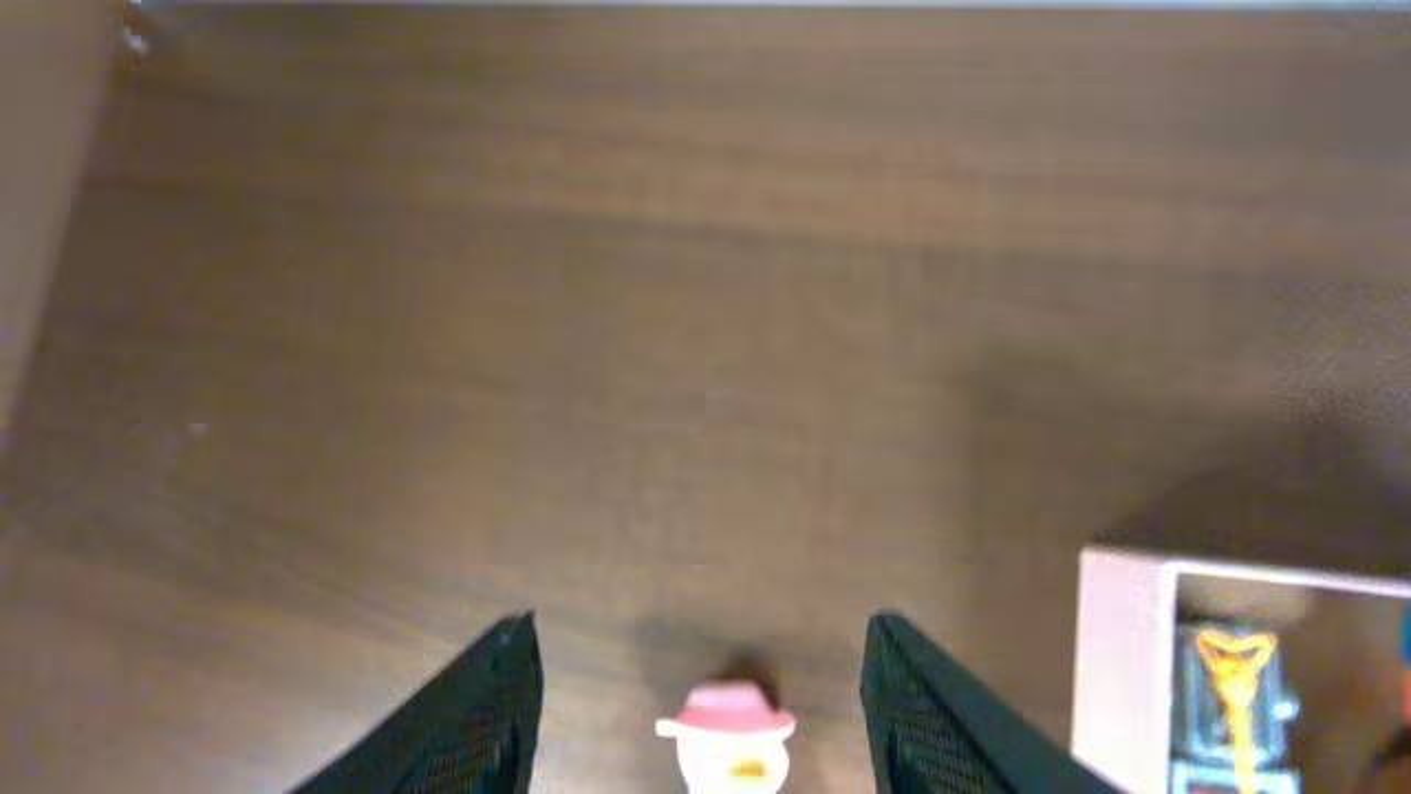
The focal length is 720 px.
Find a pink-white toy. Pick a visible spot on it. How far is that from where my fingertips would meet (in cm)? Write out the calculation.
Where the fingertips would meet: at (701, 652), depth ≈ 9.5 cm
Pink-white toy: at (728, 728), depth ≈ 33.3 cm
Ahead = object depth − fingertip depth = 33.3 − 9.5 = 23.8 cm
Right of the fingertips ≈ 1.0 cm
Down from the fingertips ≈ 12.1 cm
Distance = √(ahead² + right² + down²) = √(23.8² + 1.0² + 12.1²) = 26.7 cm
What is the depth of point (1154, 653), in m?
0.251
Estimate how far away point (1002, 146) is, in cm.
39.0
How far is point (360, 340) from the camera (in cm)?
46.3
